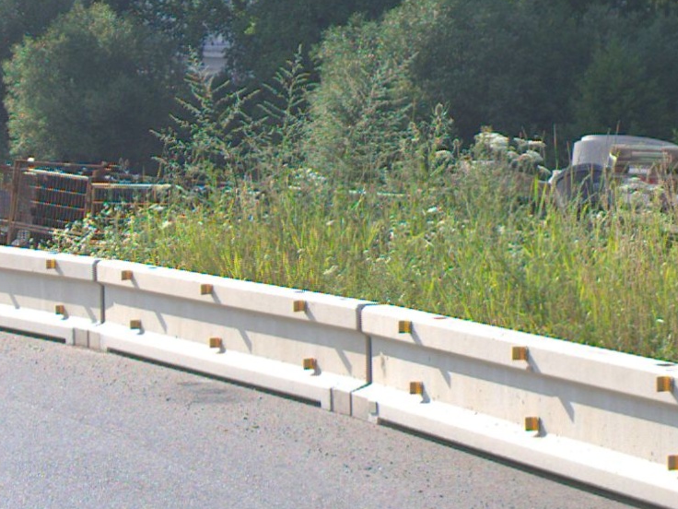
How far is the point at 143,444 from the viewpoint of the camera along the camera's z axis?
1333 cm

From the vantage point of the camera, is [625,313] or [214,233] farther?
[214,233]

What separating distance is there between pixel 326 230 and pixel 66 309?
233 cm

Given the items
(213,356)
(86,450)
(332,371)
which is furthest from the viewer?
(213,356)

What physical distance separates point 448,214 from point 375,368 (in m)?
3.04

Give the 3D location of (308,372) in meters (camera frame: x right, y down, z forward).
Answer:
(-0.15, 0.56, 15.34)

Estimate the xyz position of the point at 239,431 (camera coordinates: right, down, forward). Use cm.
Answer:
(-44, 77, 1393)

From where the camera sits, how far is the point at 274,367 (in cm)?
1561

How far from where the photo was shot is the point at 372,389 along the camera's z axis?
14.5 meters

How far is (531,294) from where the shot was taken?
1373 centimetres

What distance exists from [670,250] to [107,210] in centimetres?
856

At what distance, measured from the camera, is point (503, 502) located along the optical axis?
11.7 metres

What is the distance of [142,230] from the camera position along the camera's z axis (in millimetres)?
18665

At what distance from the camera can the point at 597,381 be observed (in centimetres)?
1196

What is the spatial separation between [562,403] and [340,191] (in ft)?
18.3

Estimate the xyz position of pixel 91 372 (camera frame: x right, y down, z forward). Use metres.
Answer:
(-1.30, 0.62, 16.62)

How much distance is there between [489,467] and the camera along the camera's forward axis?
41.5 feet

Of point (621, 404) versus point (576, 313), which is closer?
point (621, 404)

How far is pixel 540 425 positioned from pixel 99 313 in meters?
6.26

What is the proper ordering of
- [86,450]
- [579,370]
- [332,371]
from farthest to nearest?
[332,371] > [86,450] > [579,370]

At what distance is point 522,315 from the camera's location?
13739 millimetres

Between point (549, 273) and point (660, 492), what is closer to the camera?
point (660, 492)

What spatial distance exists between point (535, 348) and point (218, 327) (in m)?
4.23
